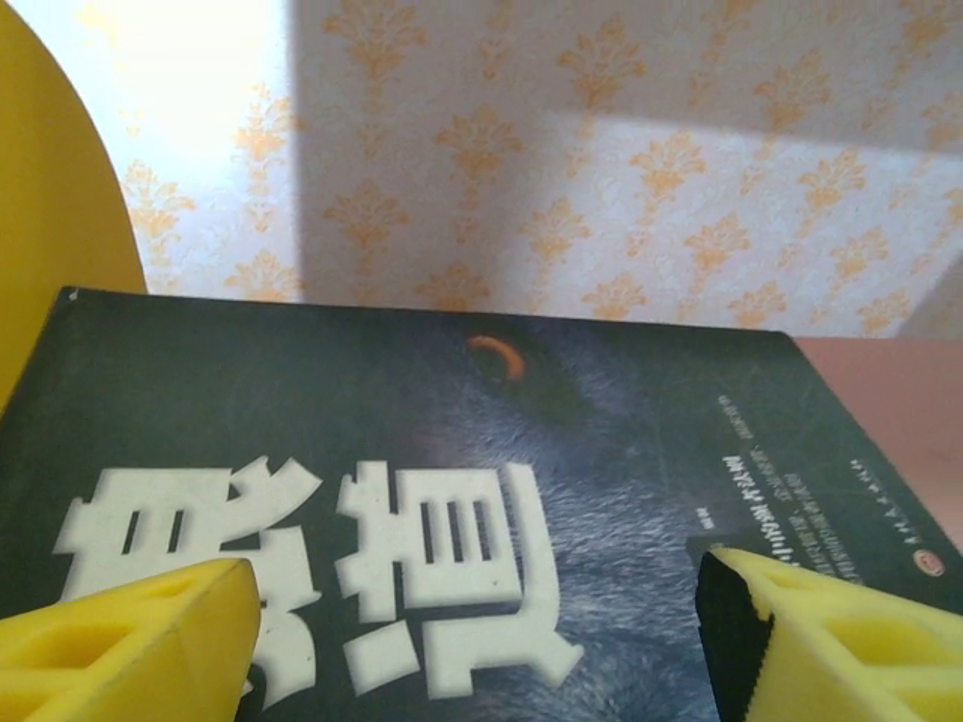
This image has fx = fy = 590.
Question: If the gripper moves 0.021 meters in the direction it points, is it still short of the glossy black paperback near (452, 436), or not?
Answer: yes

Question: teleop check: sideways distance from claw to the glossy black paperback near (452, 436)?
Answer: 0.007 meters left, roughly.

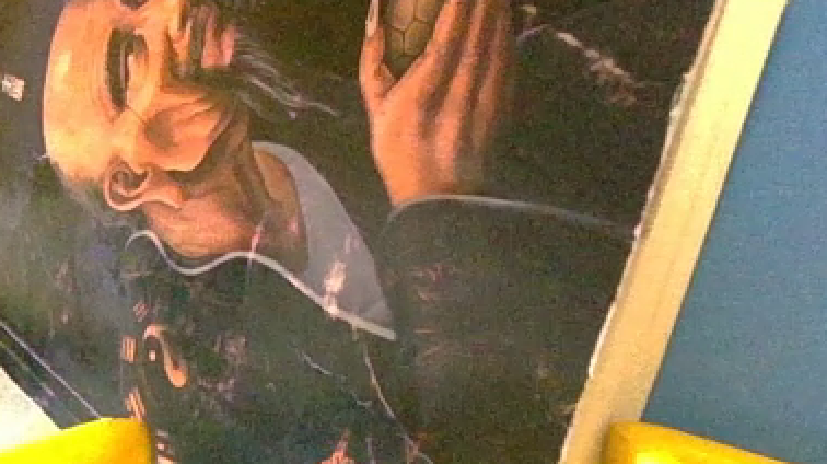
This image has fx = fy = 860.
Question: If the gripper moves 0.02 meters in the direction it points, is it still short of the dark book near (303, 60), or not?
Answer: yes

Question: teleop check: sideways distance from claw to the dark book near (303, 60)?
Answer: 0.010 meters left, roughly.

